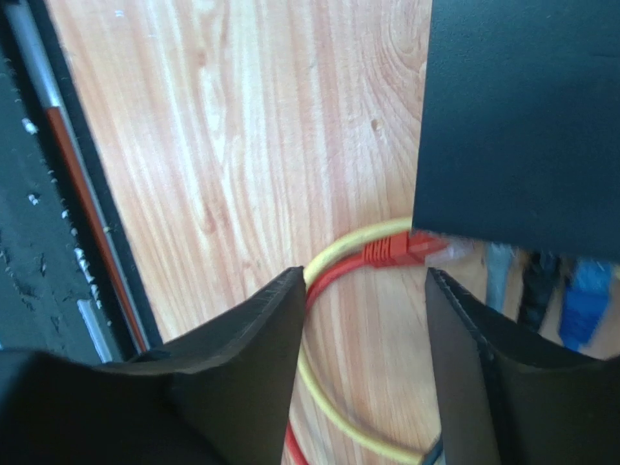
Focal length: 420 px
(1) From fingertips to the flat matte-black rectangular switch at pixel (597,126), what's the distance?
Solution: I estimate 8.6 centimeters.
